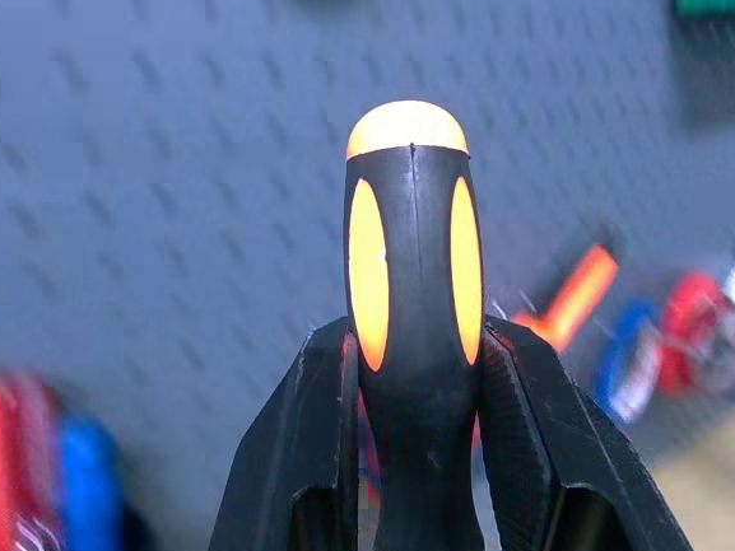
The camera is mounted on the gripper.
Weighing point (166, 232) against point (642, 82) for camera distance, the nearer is point (166, 232).
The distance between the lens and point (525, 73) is 29.1 centimeters.
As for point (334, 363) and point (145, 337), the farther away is point (145, 337).
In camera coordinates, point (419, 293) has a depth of 8.3 centimeters.
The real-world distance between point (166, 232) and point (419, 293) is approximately 16.6 centimeters.
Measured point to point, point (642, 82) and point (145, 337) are 35.7 centimeters apart.
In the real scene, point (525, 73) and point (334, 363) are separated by 26.7 centimeters, point to point.
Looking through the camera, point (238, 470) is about 6.5 centimeters away.
